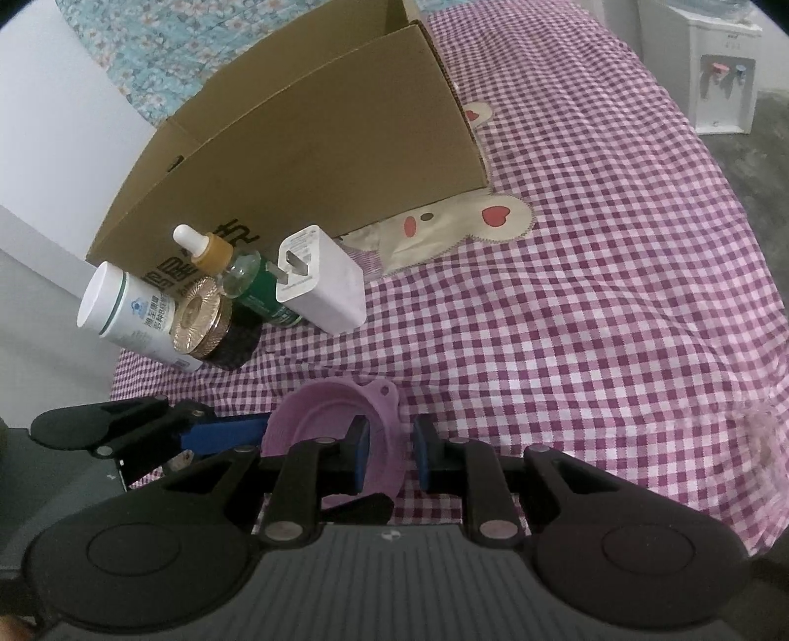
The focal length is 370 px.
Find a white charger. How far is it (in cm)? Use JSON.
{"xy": [319, 281], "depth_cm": 17.1}
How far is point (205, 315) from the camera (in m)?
0.21
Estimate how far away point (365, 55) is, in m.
0.13
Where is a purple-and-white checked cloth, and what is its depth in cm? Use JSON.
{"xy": [623, 337], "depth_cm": 13.8}
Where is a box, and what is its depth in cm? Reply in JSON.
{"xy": [338, 125], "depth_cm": 16.1}
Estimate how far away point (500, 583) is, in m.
0.04
